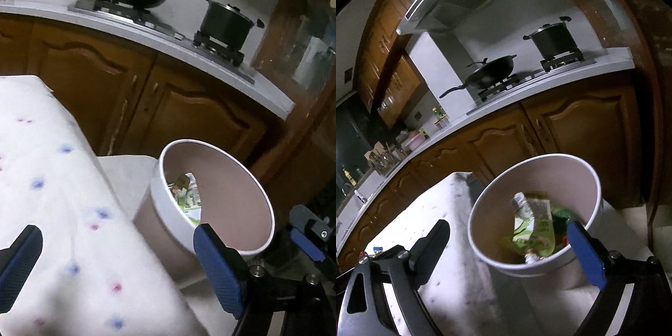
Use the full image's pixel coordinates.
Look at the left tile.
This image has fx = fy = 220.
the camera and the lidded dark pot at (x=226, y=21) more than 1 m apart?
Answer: No.
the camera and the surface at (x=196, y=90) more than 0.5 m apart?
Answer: Yes.
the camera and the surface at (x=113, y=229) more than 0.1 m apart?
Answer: Yes.
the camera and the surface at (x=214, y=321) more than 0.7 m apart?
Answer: No.
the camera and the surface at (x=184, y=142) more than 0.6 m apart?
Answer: No.
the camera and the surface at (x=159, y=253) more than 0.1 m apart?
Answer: Yes.
